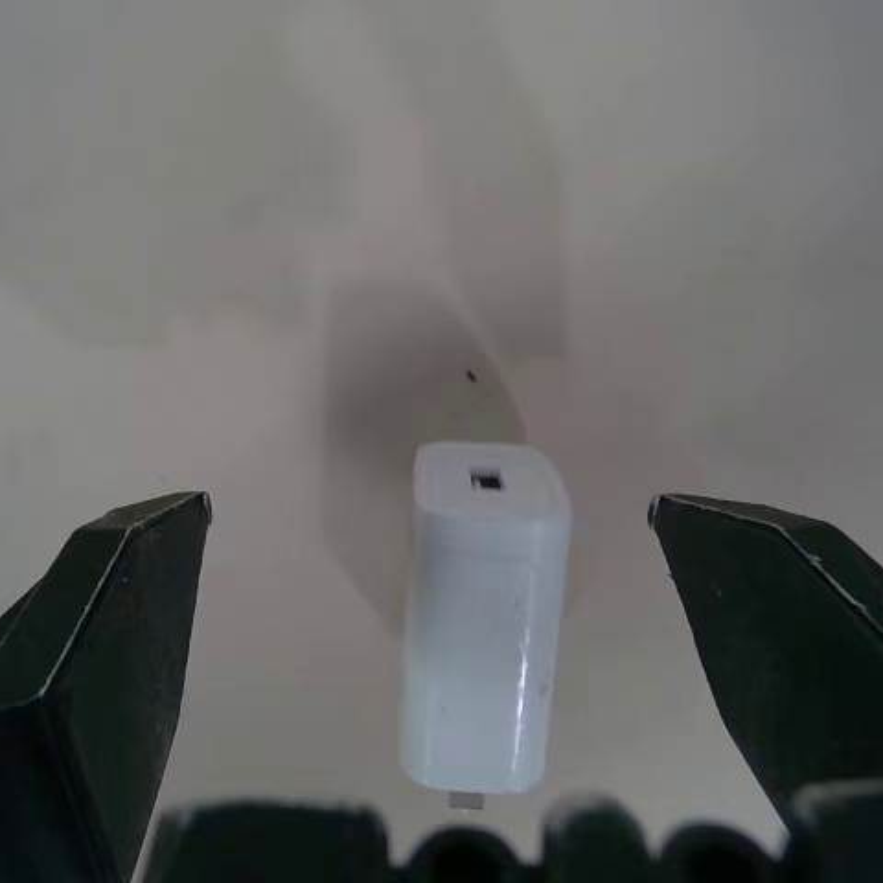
Operator: Whats the length of the charger at [484, 617]
Robot: 0.058 meters
Operator: Measure the width of the charger at [484, 617] from the image.
Robot: 0.023 meters
Operator: what depth is the charger at [484, 617] at
Robot: 0.108 meters
